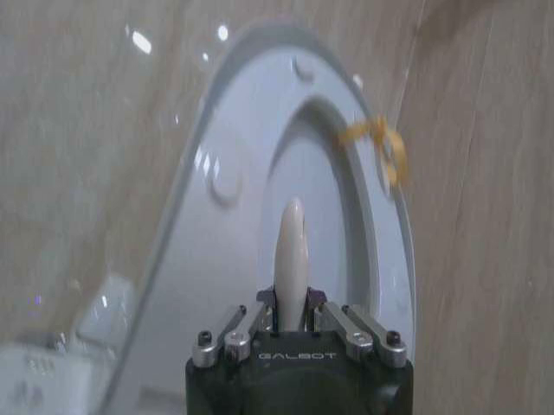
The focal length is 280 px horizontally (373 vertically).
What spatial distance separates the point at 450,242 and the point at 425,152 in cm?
24.5

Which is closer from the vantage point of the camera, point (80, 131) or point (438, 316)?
point (80, 131)

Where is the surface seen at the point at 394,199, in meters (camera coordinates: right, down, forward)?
(0.202, -0.015, 0.486)

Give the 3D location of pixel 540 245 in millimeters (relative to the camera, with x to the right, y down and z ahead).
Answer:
(545, 53, 576)

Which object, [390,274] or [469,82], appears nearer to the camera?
[390,274]

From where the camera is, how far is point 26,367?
294 millimetres

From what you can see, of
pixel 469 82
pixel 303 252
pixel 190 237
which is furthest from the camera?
pixel 469 82

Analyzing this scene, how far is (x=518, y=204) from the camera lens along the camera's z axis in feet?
2.061

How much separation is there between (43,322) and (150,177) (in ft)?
0.846

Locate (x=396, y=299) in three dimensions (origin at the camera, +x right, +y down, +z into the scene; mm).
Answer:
(177, 99, 417)

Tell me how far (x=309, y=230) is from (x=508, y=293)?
0.485 metres

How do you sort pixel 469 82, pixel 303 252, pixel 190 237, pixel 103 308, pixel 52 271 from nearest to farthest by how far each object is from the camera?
pixel 303 252
pixel 190 237
pixel 103 308
pixel 52 271
pixel 469 82

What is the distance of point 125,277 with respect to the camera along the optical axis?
552 mm

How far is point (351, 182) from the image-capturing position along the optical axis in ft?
1.534

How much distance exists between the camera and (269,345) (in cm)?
13.1

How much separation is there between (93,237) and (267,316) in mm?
492

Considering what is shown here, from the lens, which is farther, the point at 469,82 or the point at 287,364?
the point at 469,82

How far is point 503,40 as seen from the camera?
77.8 centimetres

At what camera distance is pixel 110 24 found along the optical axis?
0.541 metres

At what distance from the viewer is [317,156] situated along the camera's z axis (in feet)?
1.528

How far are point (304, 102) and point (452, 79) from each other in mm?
711

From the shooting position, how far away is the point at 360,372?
0.119 m

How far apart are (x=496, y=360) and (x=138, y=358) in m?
0.675
